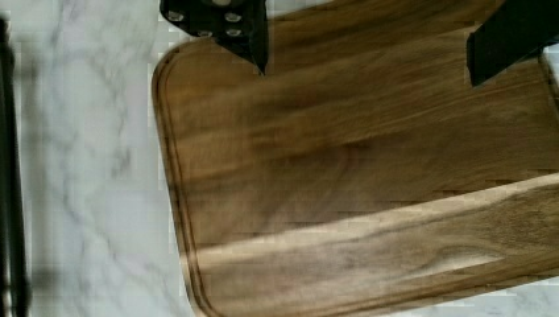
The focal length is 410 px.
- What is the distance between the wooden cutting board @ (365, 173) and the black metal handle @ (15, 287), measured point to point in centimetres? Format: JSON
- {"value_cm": 31.4}
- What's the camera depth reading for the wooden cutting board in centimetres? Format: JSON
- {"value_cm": 39.4}
